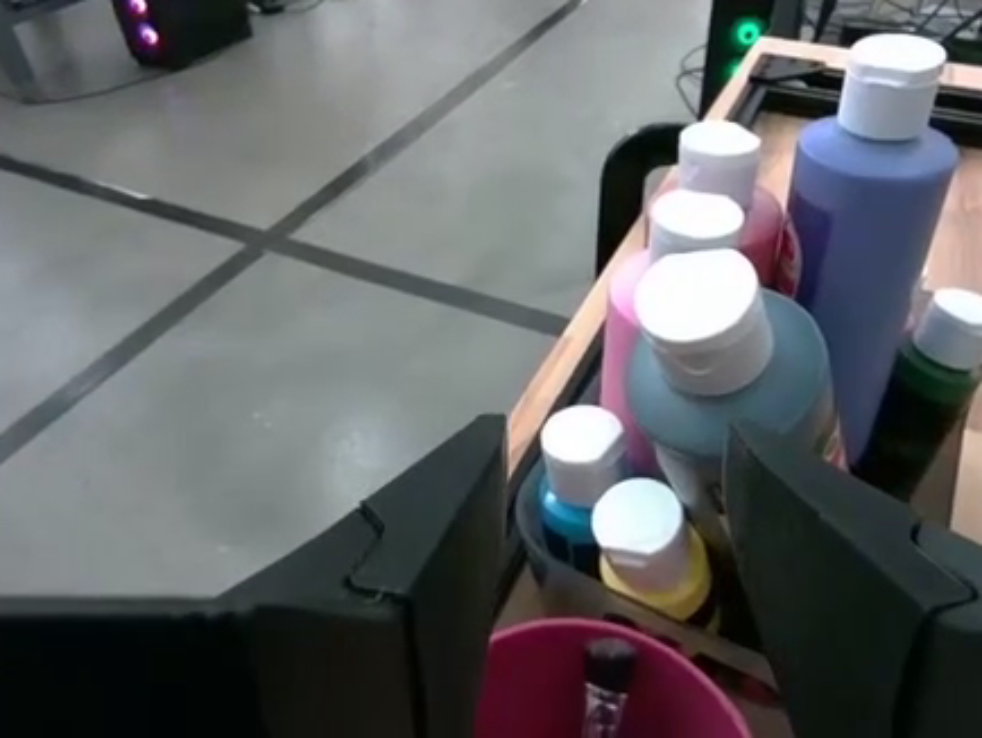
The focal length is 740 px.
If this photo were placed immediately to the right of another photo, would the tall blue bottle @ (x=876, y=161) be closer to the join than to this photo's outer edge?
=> No.
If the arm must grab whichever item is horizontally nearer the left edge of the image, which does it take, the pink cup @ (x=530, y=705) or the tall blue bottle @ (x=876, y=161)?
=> The pink cup.
